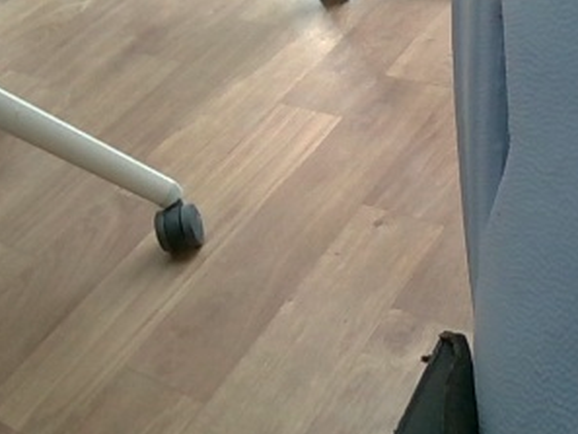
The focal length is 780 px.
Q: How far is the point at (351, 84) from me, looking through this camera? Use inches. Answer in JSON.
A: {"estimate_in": 43.9}
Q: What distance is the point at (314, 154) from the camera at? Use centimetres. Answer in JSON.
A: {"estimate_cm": 101.5}
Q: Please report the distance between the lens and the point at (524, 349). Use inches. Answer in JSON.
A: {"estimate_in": 2.8}
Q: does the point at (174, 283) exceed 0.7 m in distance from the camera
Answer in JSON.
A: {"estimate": true}
